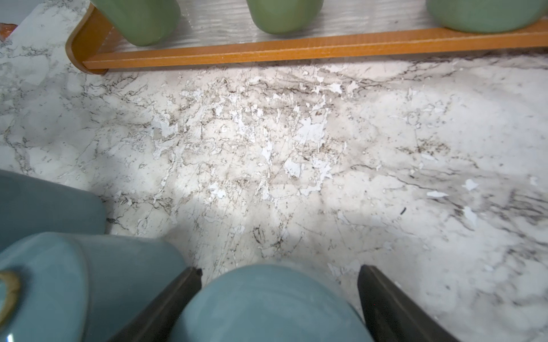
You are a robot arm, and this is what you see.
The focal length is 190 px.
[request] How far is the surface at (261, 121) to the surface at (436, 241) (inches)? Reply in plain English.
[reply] Taking depth into account, the surface at (261, 121) and the surface at (436, 241) are 6 inches apart.
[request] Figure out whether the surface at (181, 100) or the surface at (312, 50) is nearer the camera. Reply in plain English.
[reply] Of the surface at (312, 50) and the surface at (181, 100), the camera is closer to the surface at (312, 50).
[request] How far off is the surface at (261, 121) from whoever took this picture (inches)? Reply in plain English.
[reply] In this image, the depth of the surface at (261, 121) is roughly 7 inches.
